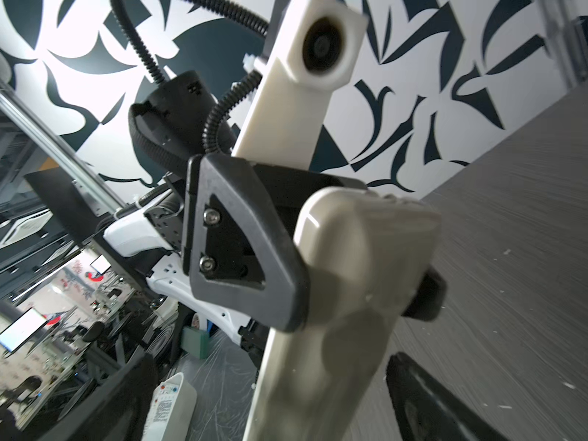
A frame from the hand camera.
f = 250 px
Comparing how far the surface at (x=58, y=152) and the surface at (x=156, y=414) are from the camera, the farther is the surface at (x=58, y=152).
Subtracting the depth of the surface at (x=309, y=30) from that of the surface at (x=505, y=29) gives nineteen inches.
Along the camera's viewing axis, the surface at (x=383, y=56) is twenty-three inches out.
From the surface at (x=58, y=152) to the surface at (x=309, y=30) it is thirty inches.
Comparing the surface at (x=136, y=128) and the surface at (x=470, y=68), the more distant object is the surface at (x=470, y=68).
